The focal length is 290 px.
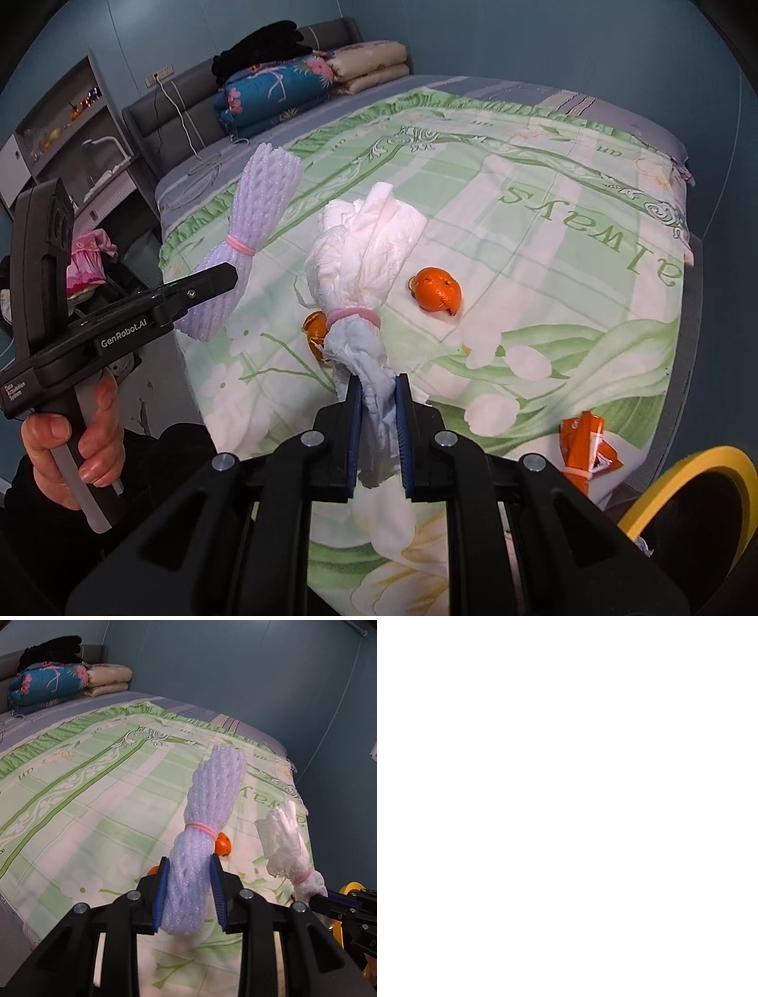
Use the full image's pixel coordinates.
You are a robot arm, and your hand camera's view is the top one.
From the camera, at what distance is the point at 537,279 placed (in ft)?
1.062

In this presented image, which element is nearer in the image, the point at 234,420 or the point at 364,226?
the point at 364,226

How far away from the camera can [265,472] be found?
0.214 feet

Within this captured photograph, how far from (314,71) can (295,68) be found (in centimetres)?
10.9

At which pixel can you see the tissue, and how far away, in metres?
(359, 257), 0.138 metres

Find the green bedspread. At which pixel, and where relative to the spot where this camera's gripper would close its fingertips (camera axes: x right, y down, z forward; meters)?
[545, 266], offset (0.215, -0.091, 0.202)

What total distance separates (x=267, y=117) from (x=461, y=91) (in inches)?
38.45

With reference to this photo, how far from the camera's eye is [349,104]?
1173mm

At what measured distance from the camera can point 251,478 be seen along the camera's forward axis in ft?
0.207

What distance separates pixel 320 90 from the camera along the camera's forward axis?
4.119 ft

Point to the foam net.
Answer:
(246, 227)

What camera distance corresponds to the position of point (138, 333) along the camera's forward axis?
0.101 m

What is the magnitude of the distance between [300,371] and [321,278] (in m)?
0.207

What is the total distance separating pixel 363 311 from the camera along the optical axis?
13.1 centimetres

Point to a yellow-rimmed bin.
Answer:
(688,493)

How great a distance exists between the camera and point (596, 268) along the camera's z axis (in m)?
0.306

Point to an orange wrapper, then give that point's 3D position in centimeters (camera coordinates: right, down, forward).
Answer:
(586,444), at (16.3, 10.7, 16.8)

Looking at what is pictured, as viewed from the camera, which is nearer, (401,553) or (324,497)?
(324,497)

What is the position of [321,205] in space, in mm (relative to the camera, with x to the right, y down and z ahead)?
(-114, -205, 553)

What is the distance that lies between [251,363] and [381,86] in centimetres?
177.9

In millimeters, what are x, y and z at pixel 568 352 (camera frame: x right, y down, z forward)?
(198, 46, 257)
